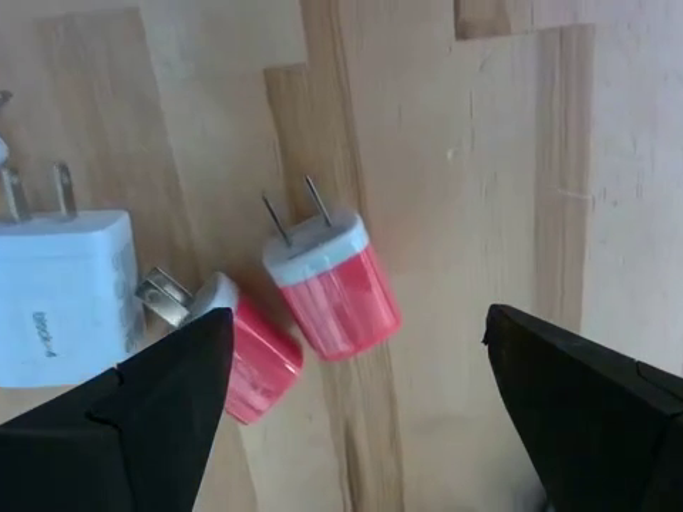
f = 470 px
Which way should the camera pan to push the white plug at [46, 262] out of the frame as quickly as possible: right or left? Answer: right
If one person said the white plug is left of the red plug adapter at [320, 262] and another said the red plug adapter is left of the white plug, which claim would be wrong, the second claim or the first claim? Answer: the second claim
